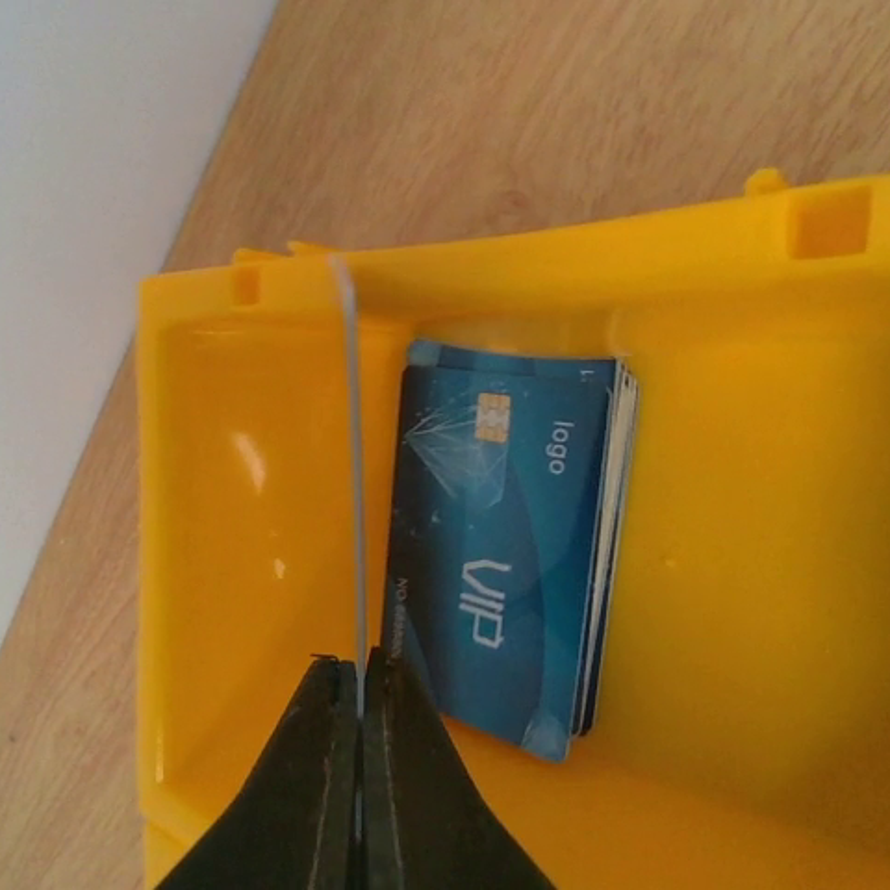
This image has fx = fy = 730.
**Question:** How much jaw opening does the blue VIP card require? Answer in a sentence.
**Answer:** The true width of the blue VIP card is 54 millimeters.

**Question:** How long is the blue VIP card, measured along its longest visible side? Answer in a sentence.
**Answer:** Physically, the blue VIP card is about 88 millimeters in length.

